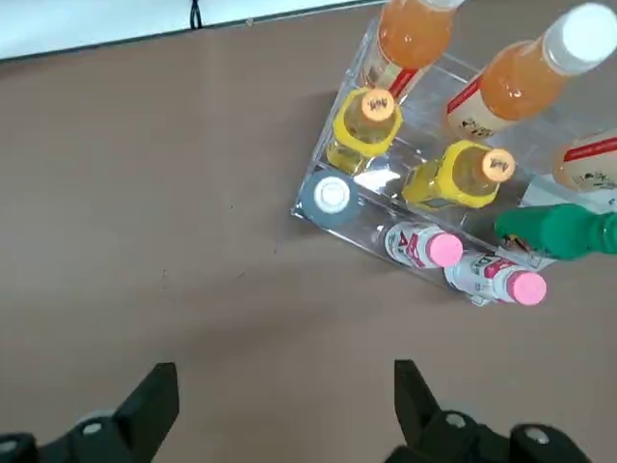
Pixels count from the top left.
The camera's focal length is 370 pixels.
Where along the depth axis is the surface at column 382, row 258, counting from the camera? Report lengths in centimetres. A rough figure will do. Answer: Approx. 63cm
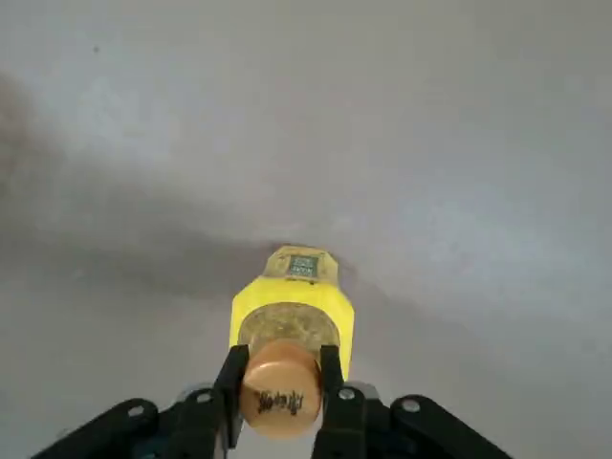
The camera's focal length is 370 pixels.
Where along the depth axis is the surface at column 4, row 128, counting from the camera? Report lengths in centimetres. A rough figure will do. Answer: Approx. 37cm
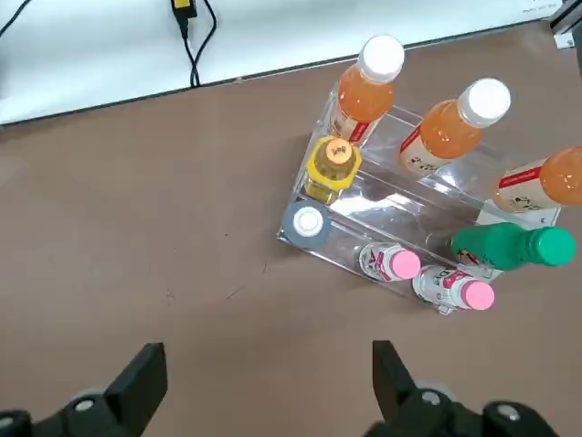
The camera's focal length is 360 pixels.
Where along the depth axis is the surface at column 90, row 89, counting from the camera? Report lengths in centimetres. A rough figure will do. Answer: Approx. 72cm
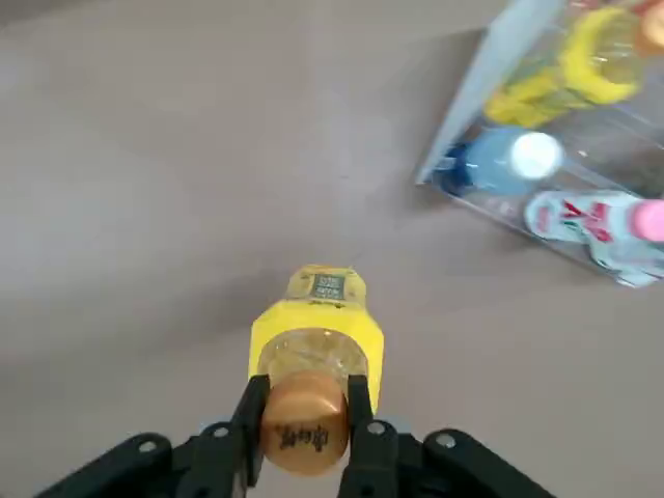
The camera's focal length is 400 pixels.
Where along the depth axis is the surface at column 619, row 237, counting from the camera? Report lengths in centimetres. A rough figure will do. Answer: Approx. 41cm
